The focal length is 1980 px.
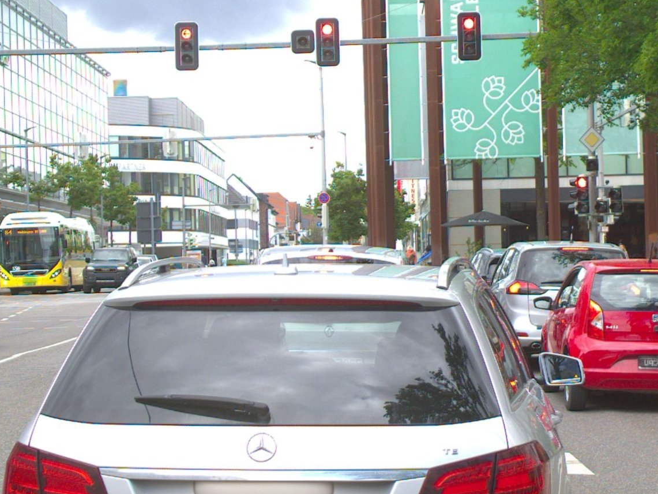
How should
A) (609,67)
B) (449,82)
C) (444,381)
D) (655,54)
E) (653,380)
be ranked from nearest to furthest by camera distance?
(444,381)
(653,380)
(655,54)
(609,67)
(449,82)

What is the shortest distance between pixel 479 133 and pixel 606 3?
133ft

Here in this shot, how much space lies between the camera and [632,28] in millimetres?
31392

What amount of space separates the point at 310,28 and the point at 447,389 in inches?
1473

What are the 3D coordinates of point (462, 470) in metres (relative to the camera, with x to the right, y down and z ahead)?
(0.38, 0.63, 5.65)

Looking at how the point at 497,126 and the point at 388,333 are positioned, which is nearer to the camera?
the point at 388,333

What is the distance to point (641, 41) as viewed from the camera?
31717mm

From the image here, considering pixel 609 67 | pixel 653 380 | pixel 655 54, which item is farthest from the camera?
pixel 609 67

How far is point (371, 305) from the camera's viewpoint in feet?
19.6

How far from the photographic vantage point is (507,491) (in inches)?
223

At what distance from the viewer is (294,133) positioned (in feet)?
241

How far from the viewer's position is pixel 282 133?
241ft

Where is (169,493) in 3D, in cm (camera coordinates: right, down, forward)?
(-46, 70, 566)

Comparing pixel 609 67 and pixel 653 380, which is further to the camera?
pixel 609 67

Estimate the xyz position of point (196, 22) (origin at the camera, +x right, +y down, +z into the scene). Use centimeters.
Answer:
(-285, -483, 4290)

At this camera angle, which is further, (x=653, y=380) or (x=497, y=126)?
(x=497, y=126)

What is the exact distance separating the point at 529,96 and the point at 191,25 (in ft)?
105

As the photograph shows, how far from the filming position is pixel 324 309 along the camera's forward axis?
19.6 feet

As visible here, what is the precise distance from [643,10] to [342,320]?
84.7 feet

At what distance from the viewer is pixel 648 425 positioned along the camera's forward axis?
57.6 ft

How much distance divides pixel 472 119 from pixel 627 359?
180ft

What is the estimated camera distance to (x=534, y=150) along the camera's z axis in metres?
73.0

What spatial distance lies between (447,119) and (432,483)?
67581mm
